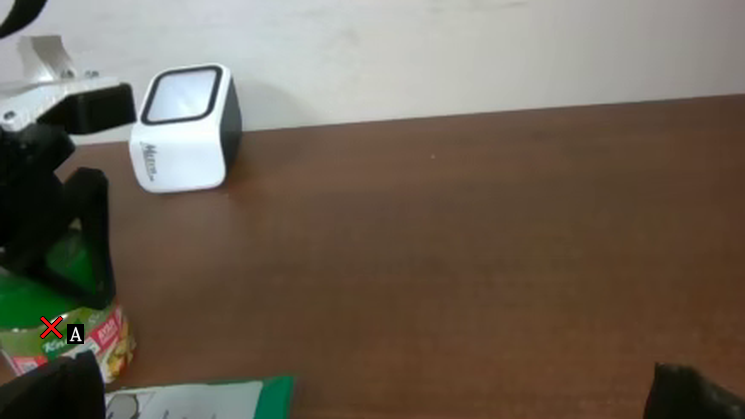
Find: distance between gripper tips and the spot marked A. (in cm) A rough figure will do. 26
